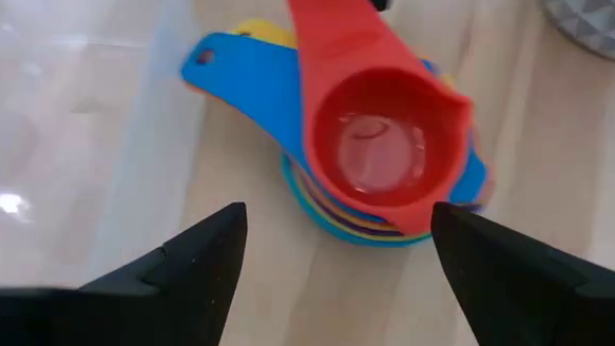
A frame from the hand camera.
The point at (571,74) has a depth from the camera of 0.219 m.
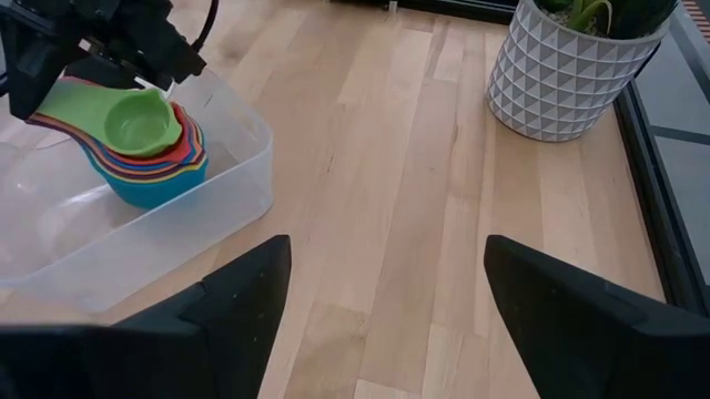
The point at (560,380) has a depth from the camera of 0.073 m.
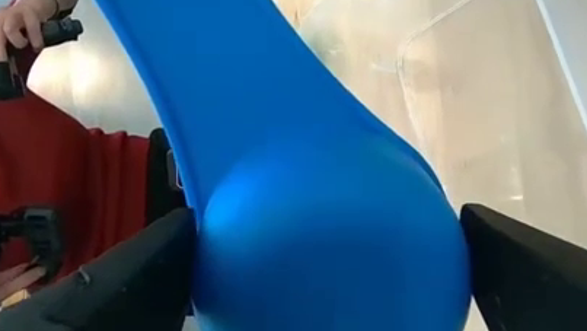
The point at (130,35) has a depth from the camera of 0.091 m.
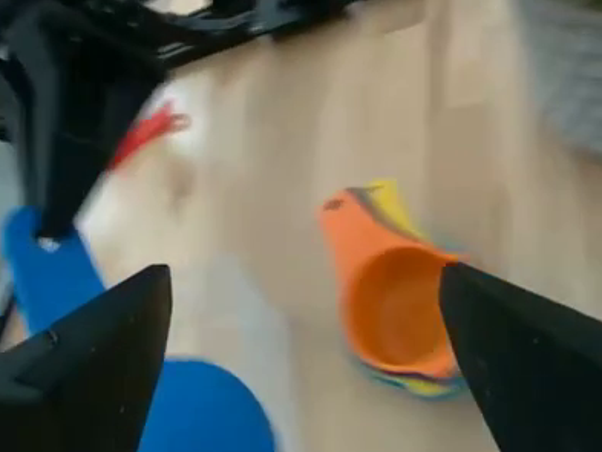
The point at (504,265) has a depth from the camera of 0.326 m.
